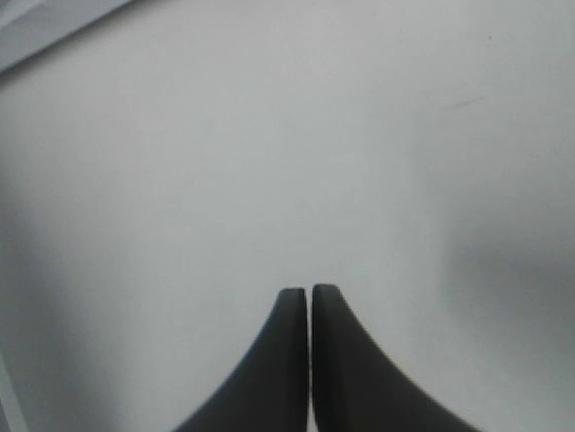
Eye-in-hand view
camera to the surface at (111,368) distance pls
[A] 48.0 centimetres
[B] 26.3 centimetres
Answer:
[B]
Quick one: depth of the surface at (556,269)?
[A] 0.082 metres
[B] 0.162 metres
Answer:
[B]
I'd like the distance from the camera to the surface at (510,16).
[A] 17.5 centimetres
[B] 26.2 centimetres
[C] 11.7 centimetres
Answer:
[A]
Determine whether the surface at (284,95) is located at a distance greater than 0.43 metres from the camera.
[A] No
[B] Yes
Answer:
[A]
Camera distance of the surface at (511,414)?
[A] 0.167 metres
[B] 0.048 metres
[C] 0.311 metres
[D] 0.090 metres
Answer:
[A]
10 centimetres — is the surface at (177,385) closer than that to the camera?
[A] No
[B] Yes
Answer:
[A]
